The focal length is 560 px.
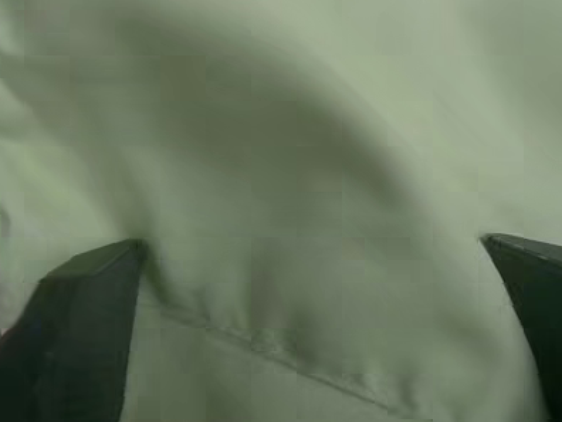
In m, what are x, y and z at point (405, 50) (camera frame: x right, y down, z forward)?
(0.024, -0.031, 0.110)

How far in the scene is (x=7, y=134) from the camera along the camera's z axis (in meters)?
0.094

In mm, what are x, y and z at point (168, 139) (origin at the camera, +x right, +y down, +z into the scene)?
(-19, -12, 92)

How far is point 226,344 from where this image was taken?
3.51 inches

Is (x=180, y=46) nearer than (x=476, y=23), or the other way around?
(x=180, y=46)

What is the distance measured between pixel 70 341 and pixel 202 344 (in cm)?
2.7

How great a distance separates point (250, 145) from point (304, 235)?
16mm

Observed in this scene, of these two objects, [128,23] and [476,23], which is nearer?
[128,23]

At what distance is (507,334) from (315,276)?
0.029 meters

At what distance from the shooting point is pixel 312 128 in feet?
0.275

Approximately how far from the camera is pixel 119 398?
0.262 feet

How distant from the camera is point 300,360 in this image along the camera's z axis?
0.276 feet

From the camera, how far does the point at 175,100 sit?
89 millimetres

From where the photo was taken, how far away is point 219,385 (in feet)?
0.287

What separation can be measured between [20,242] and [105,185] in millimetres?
17

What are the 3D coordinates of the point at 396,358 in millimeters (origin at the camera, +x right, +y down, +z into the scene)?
(16, 21, 81)

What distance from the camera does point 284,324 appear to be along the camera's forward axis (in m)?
0.086

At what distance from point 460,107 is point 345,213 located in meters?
0.042

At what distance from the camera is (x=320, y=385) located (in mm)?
82
